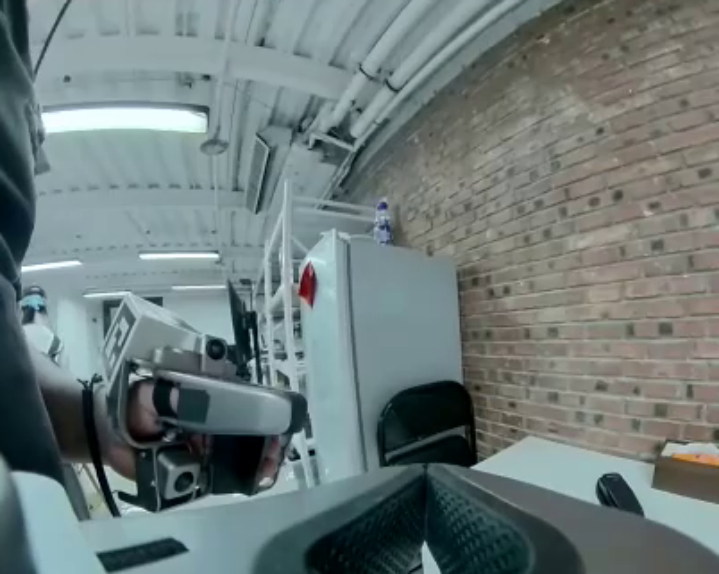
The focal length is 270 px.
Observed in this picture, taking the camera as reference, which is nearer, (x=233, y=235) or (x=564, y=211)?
(x=564, y=211)

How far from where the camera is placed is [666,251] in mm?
440

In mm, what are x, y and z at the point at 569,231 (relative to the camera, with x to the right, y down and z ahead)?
(681, -217, 727)

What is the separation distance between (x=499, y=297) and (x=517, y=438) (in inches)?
23.38

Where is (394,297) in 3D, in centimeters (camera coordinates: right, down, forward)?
(12.3, 3.7, 96.7)

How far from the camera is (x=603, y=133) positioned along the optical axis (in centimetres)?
61.0

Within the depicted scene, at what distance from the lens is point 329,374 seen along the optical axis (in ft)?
3.07

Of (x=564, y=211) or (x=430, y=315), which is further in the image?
(x=430, y=315)

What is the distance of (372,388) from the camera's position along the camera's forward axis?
0.86 m

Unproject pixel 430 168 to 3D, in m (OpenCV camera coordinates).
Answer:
(0.369, -0.675, 1.458)

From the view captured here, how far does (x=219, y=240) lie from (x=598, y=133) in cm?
485.6

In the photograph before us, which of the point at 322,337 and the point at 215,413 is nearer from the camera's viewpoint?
the point at 215,413

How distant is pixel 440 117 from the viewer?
4.580 ft

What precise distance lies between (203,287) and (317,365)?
171.28 inches

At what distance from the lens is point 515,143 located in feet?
3.08

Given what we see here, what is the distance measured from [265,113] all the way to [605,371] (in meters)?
2.74

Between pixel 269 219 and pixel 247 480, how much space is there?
3.62 m

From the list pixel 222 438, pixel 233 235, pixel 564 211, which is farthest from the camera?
pixel 233 235

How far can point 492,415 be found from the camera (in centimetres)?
96.0

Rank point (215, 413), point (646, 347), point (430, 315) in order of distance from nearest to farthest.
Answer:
point (215, 413) < point (646, 347) < point (430, 315)

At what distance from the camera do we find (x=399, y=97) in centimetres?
143.6

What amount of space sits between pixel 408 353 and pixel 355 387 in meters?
0.24

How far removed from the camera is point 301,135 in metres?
2.19
